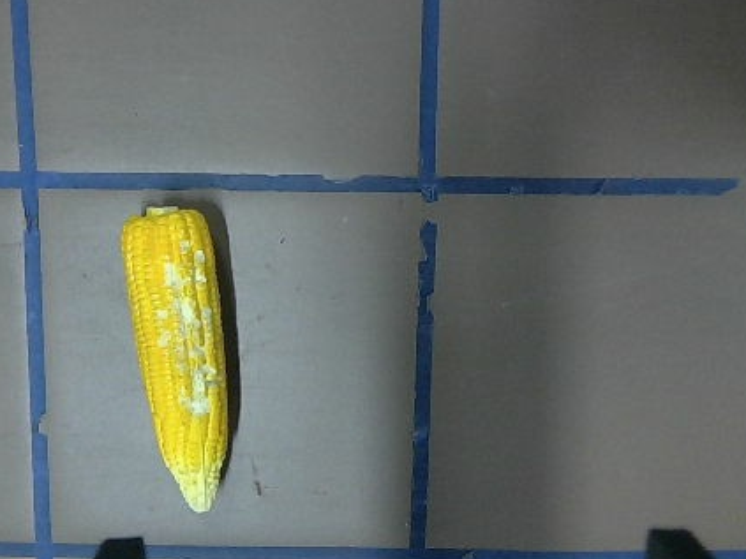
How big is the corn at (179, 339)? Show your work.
Real span ≈ 19.0 cm
Edge pixels: (162, 209), (203, 511)
Apparent span = √((203 − 162)² + (511 − 209)²) = 305 px
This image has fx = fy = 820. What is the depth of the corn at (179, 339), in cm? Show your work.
Distance from the camera = focal length × real span ÷ apparent span = 820 × 19.0 ÷ 305 = 51.1 cm
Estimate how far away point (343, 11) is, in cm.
47.2
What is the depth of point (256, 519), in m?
0.523
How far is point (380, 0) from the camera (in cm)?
47.1
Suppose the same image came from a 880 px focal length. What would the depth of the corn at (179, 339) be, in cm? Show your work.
Distance from the camera = focal length × real span ÷ apparent span = 880 × 19.0 ÷ 305 = 54.8 cm
